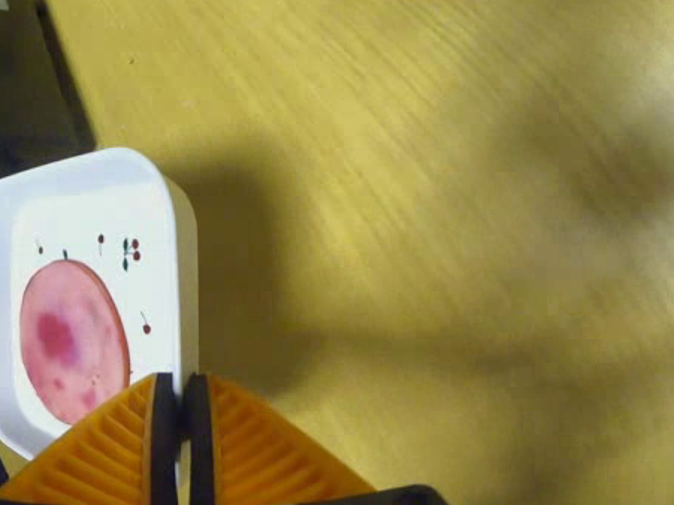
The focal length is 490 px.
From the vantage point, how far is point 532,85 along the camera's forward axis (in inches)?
6.36

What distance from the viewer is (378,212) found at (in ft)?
0.685

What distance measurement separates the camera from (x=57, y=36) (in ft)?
1.119

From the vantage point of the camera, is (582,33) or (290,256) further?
(290,256)

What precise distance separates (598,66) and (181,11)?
23.6 cm

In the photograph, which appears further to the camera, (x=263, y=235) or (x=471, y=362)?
(x=263, y=235)

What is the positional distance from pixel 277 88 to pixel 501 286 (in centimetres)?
14.7

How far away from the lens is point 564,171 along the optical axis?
0.162 meters

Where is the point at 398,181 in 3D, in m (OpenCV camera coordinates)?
(0.026, -0.032, 0.201)

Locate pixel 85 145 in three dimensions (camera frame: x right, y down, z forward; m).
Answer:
(-0.192, -0.093, 0.333)

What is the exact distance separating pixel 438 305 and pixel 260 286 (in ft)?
0.321

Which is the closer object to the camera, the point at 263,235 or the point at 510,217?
the point at 510,217

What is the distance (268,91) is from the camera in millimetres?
229

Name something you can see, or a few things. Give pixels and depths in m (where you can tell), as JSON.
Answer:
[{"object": "white plate", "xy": [79, 221]}, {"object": "tabletop", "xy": [492, 144], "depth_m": 0.176}]

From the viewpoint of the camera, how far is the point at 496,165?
176mm

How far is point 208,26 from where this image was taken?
24.2 centimetres

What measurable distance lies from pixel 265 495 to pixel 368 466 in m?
0.160

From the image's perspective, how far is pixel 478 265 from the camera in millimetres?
188
